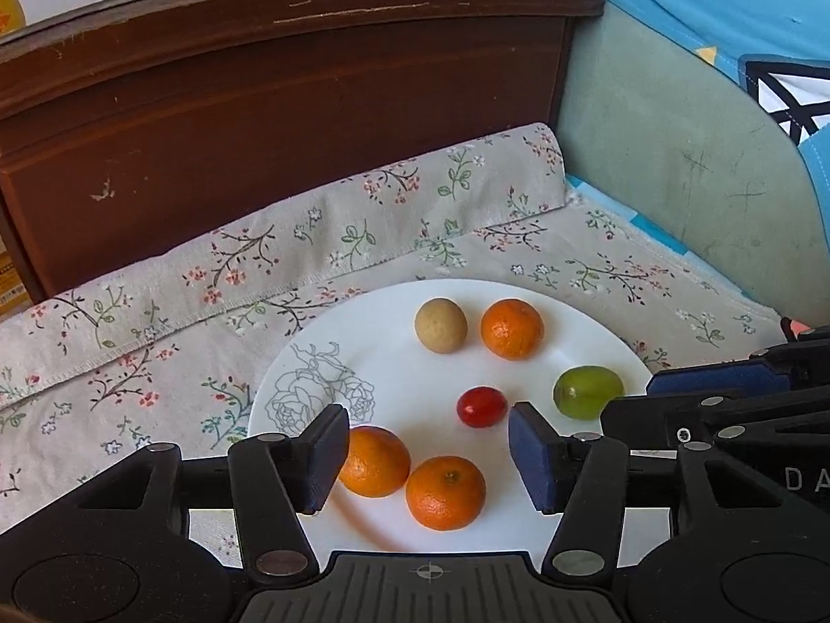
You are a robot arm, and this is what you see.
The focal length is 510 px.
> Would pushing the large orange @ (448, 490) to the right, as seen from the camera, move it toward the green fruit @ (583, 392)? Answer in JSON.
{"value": "yes"}
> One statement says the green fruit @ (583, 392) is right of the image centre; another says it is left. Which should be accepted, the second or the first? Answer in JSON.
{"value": "the first"}
